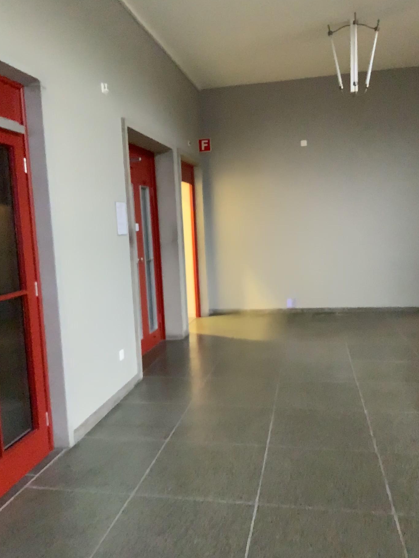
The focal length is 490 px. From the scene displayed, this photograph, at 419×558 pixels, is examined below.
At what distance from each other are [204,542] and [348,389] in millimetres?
2263

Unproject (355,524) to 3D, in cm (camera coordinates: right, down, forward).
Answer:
(70, 118, 236)

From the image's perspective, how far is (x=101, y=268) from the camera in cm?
407

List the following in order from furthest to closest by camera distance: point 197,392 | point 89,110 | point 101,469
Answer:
point 197,392 → point 89,110 → point 101,469

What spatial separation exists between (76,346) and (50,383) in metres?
0.36

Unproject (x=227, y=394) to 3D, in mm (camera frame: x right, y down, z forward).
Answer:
(151, 986, 4202)

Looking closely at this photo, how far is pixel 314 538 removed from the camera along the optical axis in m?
2.28

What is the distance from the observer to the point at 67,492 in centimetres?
274

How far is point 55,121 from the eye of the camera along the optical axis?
3.26 m

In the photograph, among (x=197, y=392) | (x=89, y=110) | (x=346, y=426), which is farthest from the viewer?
(x=197, y=392)

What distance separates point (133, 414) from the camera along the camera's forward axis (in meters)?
3.84

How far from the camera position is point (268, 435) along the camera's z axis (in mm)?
3369

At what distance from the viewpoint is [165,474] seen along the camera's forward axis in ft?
9.50

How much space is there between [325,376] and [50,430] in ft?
8.22

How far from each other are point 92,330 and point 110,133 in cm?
172

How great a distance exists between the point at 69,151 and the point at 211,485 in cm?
240

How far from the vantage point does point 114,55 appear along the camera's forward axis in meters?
4.38

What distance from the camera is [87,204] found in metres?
3.77

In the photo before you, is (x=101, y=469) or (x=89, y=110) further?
(x=89, y=110)

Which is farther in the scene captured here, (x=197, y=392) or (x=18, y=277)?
(x=197, y=392)

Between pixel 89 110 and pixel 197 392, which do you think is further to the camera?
pixel 197 392

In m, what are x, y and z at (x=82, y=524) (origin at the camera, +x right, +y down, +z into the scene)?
(-0.63, 1.22, 2.45)

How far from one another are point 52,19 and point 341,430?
3411mm
